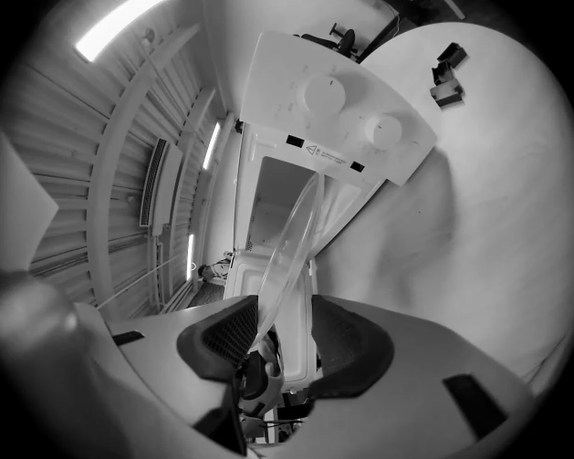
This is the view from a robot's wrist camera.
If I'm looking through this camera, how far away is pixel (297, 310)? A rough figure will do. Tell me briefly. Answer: The camera is separated from pixel (297, 310) by 35 centimeters.
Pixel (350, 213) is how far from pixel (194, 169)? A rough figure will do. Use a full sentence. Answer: The vector from pixel (194, 169) to pixel (350, 213) has a length of 400 centimeters.
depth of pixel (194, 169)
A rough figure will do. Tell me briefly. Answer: The camera is separated from pixel (194, 169) by 300 centimeters.
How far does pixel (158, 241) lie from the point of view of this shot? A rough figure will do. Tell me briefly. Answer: The depth of pixel (158, 241) is 213 centimeters.
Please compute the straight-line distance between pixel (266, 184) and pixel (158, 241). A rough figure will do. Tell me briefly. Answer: The straight-line distance between pixel (266, 184) and pixel (158, 241) is 298 centimeters.
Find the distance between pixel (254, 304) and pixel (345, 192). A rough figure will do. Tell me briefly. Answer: The straight-line distance between pixel (254, 304) and pixel (345, 192) is 27 centimeters.
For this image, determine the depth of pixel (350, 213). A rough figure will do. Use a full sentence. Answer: The distance from the camera to pixel (350, 213) comes out to 27 centimeters.
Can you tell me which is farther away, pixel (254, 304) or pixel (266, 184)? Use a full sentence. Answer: In terms of distance to the camera, between pixel (254, 304) and pixel (266, 184) the larger belongs to pixel (266, 184).
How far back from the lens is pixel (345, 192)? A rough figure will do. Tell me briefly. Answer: Measured from the camera, pixel (345, 192) is 28 centimeters away.
